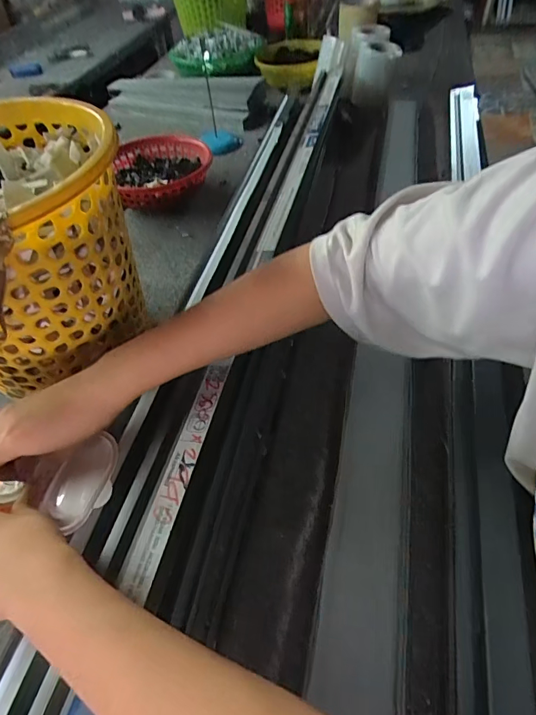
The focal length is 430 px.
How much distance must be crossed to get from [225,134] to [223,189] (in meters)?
0.205

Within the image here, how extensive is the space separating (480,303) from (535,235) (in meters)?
0.053

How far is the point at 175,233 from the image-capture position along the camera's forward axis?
0.678 m

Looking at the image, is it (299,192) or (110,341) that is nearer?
(110,341)

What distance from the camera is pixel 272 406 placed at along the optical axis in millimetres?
466

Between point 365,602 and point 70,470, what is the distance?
0.271 meters

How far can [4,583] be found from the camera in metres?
0.271

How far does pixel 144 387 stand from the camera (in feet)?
1.201

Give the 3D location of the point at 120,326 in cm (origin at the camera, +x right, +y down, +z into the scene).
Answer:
(-15.0, -3.1, 44.0)

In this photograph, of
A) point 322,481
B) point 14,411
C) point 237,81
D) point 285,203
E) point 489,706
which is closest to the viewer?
point 489,706

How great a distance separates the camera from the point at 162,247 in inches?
26.00

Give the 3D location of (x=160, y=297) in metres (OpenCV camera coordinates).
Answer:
(-0.149, -0.082, 0.595)

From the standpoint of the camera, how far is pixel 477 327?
0.285 m

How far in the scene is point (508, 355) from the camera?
0.293 metres

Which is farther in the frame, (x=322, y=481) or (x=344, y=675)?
(x=322, y=481)

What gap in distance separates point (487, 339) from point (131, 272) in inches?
13.32

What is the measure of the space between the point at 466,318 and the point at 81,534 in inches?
13.26

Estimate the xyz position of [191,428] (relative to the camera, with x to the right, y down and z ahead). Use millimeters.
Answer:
(-66, 61, 372)

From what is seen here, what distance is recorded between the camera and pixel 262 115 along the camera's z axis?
1032mm

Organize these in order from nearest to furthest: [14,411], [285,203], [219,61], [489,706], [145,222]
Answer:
1. [489,706]
2. [14,411]
3. [285,203]
4. [145,222]
5. [219,61]

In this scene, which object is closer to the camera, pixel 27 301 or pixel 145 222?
pixel 27 301

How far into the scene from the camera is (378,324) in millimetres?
362

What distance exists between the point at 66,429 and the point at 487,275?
0.322 meters
